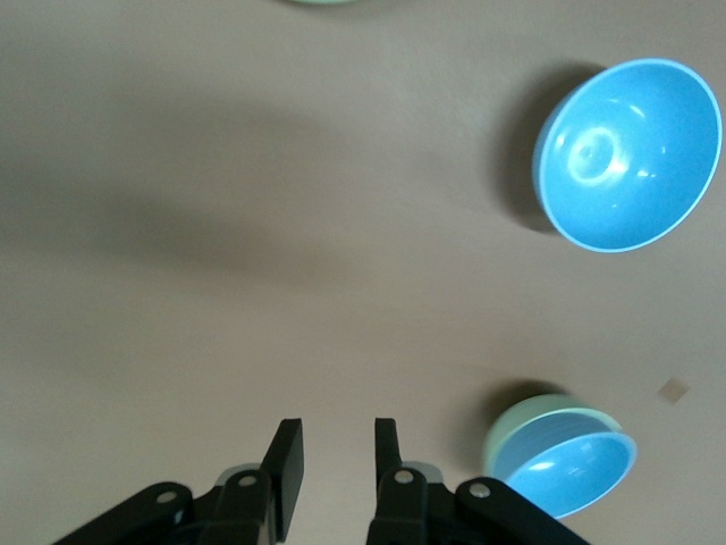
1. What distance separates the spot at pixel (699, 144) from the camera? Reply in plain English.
From the lens, the spot at pixel (699, 144) is about 32.0cm away.
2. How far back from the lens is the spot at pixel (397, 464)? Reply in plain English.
The camera is separated from the spot at pixel (397, 464) by 12.6cm.
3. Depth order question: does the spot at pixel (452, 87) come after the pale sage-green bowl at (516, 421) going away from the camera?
No
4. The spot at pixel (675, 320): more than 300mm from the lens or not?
Yes
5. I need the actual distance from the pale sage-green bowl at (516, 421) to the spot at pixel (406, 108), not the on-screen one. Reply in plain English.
The estimated distance from the spot at pixel (406, 108) to the pale sage-green bowl at (516, 421) is 29.0cm.
